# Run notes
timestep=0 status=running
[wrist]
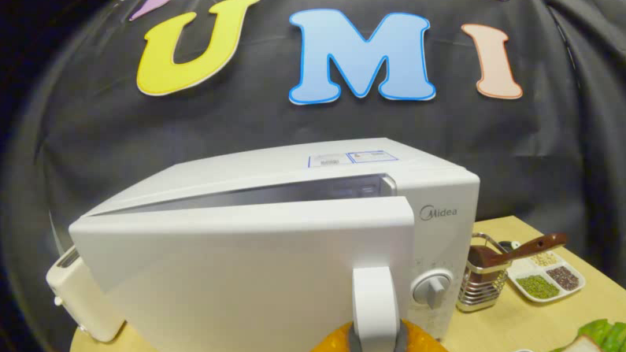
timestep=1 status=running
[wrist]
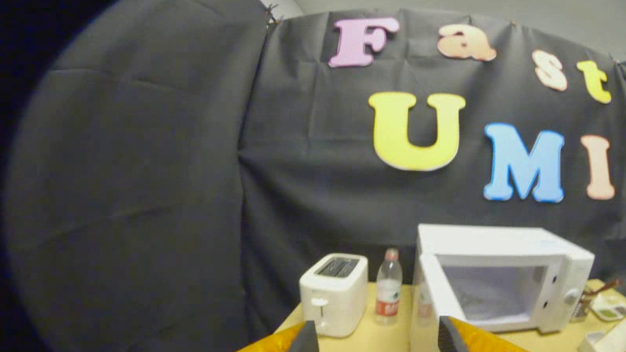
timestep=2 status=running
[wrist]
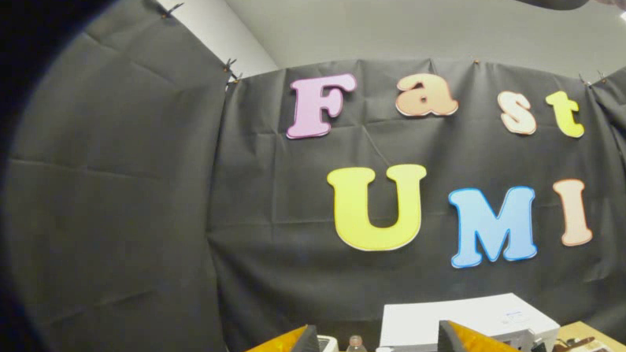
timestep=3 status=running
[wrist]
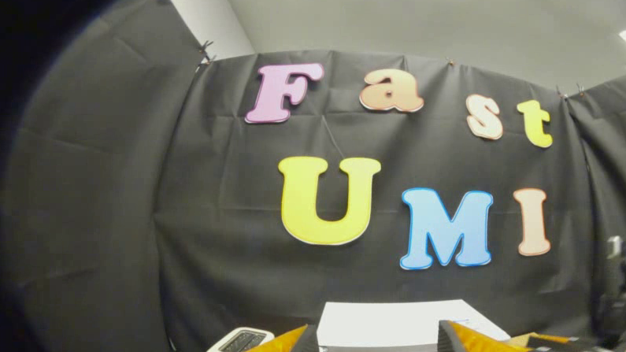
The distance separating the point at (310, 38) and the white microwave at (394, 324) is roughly 2722 millimeters.
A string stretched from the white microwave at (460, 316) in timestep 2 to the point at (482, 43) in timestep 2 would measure 2515 millimeters.
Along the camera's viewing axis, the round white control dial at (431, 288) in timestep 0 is 200 millimeters out.
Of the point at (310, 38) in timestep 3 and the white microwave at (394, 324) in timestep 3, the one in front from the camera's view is the white microwave at (394, 324) in timestep 3.
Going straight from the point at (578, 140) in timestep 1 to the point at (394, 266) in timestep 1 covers 1022 millimeters.
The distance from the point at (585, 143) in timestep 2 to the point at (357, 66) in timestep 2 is 1231 millimeters.
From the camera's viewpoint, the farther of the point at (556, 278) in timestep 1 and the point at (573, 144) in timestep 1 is the point at (573, 144) in timestep 1.
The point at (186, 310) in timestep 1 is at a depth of 637 millimeters.
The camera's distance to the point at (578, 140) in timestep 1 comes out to 607 millimeters.
